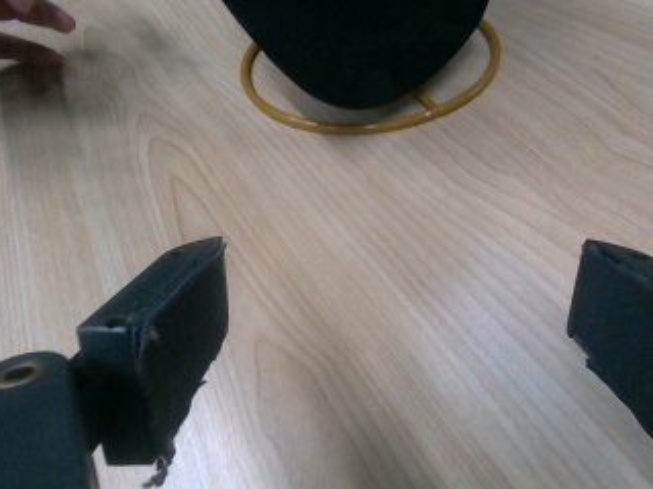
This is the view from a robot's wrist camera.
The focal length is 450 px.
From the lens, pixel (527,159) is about 8.0 inches away.
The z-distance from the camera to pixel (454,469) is 5.0 inches.
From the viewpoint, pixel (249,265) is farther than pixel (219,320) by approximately 3.8 inches.
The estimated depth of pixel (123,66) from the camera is 12.3 inches.
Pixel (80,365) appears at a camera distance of 2.6 inches.
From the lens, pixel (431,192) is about 7.8 inches away.
